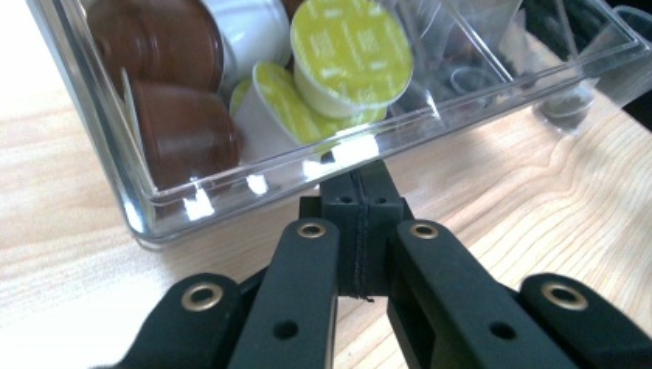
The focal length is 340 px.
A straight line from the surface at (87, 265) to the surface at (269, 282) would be 0.135 m long.
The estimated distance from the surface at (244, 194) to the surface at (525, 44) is 0.218 m.
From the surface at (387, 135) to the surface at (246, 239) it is 0.092 m.
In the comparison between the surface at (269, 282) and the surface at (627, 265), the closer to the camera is the surface at (269, 282).
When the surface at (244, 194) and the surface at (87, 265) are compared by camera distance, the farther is the surface at (87, 265).
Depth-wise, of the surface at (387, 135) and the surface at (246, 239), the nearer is the surface at (387, 135).
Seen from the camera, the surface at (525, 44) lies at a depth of 0.222 m.
